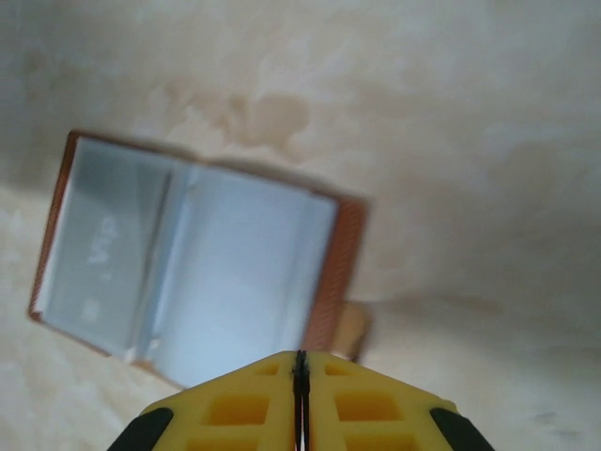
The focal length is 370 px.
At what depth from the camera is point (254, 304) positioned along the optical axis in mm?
152

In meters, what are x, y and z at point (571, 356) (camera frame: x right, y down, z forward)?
(0.095, 0.045, 0.129)

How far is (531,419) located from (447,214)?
0.262 ft

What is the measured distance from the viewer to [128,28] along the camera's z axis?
0.612 ft

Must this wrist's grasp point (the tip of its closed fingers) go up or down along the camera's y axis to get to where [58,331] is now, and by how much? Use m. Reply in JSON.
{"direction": "down", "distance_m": 0.019}

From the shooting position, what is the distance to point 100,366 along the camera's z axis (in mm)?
188

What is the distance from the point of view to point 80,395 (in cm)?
19.1

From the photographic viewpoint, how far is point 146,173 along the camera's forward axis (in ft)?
0.56

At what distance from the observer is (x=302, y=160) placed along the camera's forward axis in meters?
0.16

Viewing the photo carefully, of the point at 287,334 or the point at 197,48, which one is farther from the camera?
the point at 197,48

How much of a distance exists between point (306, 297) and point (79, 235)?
0.389 ft

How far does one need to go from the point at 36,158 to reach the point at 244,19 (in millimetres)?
139

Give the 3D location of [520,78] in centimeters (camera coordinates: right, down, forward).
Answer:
(8.1, -5.6, 13.5)

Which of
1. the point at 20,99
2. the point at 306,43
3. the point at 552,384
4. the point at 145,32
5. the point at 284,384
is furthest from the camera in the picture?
the point at 20,99

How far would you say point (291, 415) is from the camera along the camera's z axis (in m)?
0.06

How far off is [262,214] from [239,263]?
0.02 meters

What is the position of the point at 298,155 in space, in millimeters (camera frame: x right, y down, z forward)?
(-1, -32, 159)

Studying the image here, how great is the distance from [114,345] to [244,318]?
2.68 inches

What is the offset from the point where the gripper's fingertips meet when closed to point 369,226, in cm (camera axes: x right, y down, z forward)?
(2.7, -3.6, 5.7)

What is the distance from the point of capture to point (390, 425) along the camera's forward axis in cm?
5.9

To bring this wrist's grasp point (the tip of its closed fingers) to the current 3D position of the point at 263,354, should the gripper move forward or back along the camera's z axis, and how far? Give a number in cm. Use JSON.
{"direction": "forward", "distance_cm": 5.8}

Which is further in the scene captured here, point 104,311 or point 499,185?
point 104,311

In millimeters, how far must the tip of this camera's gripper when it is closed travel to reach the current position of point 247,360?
66

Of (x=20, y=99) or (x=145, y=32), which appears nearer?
(x=145, y=32)

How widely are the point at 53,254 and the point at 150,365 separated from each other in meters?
0.08

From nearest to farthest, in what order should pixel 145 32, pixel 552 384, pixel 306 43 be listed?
pixel 552 384 < pixel 306 43 < pixel 145 32

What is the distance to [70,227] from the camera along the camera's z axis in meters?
0.18
